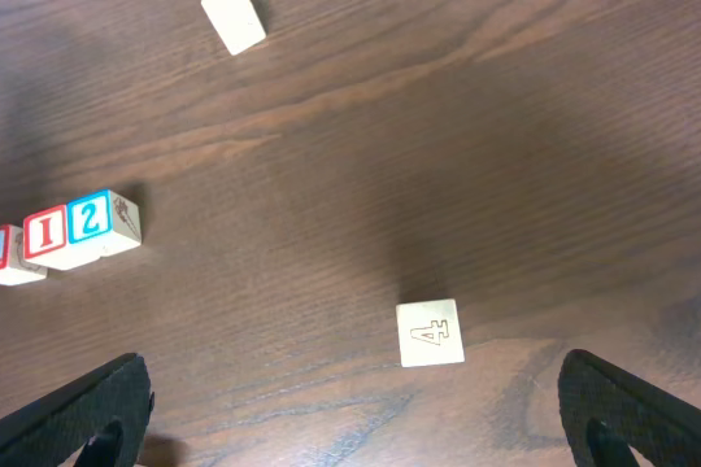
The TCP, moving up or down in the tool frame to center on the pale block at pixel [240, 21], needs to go 84 mm up.
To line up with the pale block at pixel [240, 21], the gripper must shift left.
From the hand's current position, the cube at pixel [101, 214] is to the left.
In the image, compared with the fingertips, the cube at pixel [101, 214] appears higher.
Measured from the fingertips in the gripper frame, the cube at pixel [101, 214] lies 151 mm left, 26 mm down and 164 mm forward.
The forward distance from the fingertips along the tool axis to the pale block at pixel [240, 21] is 257 mm.
